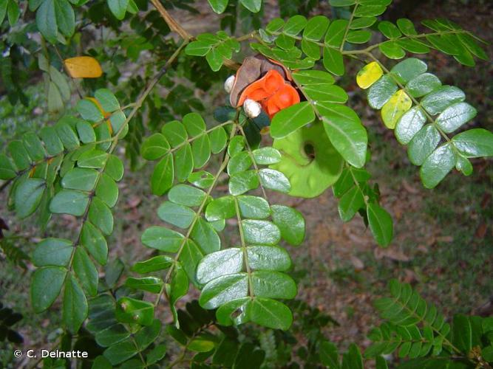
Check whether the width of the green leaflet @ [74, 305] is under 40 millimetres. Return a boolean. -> True
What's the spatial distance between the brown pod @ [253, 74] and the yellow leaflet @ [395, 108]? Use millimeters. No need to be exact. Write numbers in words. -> One hundred one millimetres
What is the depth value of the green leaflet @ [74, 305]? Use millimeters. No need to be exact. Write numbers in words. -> Four hundred ninety-eight millimetres
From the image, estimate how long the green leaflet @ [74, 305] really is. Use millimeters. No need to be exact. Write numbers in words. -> Thirty-nine millimetres
